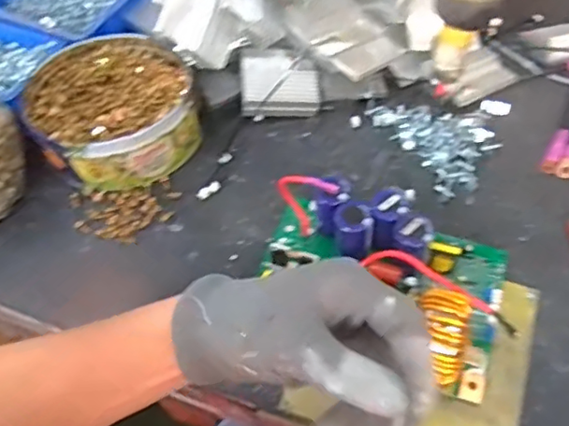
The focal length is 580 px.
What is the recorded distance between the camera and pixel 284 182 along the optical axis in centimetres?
47.5

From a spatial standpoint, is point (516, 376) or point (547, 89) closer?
point (516, 376)

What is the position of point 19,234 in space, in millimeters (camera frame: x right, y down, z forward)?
(-227, 19, 538)

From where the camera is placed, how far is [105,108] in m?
0.59

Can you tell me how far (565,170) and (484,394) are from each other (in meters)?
0.24

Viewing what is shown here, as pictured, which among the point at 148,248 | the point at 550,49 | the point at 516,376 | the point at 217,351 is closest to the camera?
the point at 217,351

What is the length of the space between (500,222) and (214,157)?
0.912 ft

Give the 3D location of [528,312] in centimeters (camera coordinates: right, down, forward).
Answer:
(19.8, 8.1, 44.5)

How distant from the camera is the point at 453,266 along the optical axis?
1.519 ft

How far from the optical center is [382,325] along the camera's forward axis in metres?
0.28

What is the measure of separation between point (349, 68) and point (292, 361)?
1.195 feet

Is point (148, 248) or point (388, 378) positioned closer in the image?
point (388, 378)

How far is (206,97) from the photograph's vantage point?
0.58 meters

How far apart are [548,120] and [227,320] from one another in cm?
43.7

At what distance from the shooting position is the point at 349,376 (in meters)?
0.26

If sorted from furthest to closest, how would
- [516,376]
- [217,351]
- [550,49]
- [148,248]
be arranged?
[550,49]
[148,248]
[516,376]
[217,351]

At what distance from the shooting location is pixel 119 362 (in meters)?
0.33

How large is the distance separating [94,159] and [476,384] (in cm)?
36.8

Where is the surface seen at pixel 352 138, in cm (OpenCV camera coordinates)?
(6.9, -7.5, 57.9)

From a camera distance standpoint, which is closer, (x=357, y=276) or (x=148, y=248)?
(x=357, y=276)

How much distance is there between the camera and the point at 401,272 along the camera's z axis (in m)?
0.44

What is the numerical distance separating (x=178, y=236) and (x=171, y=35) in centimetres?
18.4

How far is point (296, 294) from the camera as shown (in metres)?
0.28
